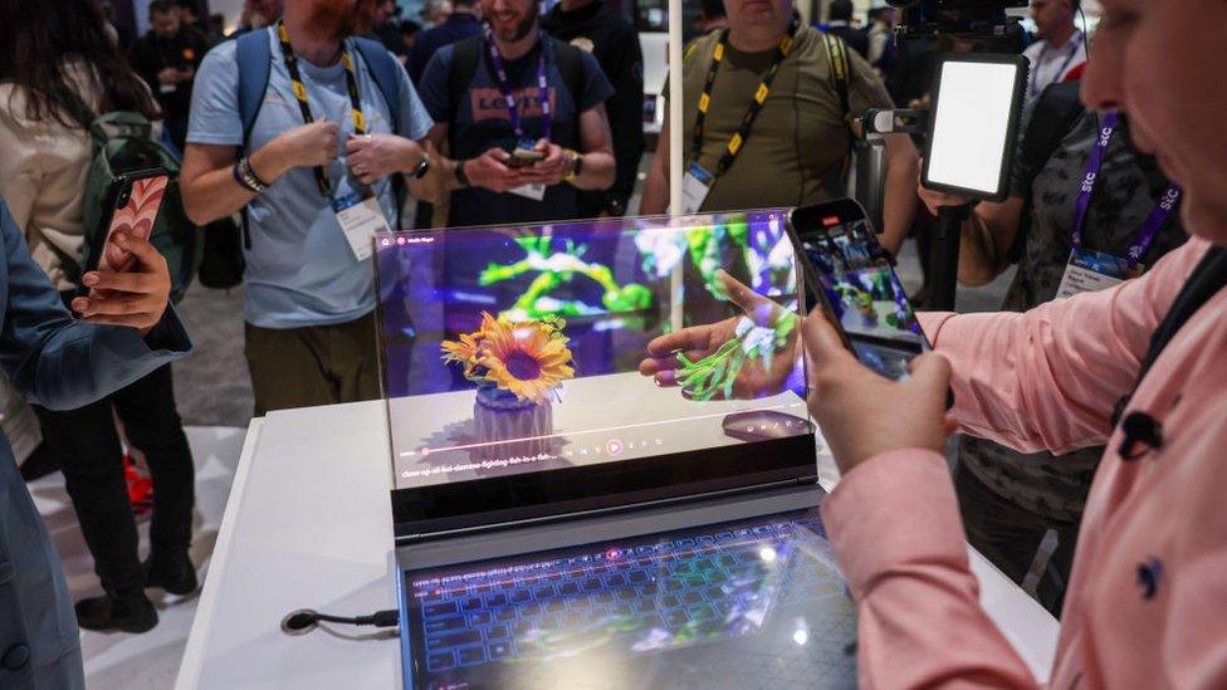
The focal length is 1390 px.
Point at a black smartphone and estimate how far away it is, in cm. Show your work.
Pixel: (856, 285)
Opposite edges: (811, 206), (907, 376)
Apparent span = sqrt((907 - 811)**2 + (376 - 206)**2) = 195 px
True span ~ 14.4 cm
Distance = focal length * true span / apparent span = 1390 * 14.4 / 195 = 102.6 cm
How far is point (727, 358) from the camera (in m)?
1.323
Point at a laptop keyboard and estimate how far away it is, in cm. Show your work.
Pixel: (620, 597)
Opposite edges: (416, 631), (827, 571)
Apparent span = sqrt((827 - 416)**2 + (631 - 571)**2) = 415 px
True span ~ 34.4 cm
Distance = focal length * true span / apparent span = 1390 * 34.4 / 415 = 115.2 cm
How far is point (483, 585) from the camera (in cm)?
116.7
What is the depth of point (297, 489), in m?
1.362
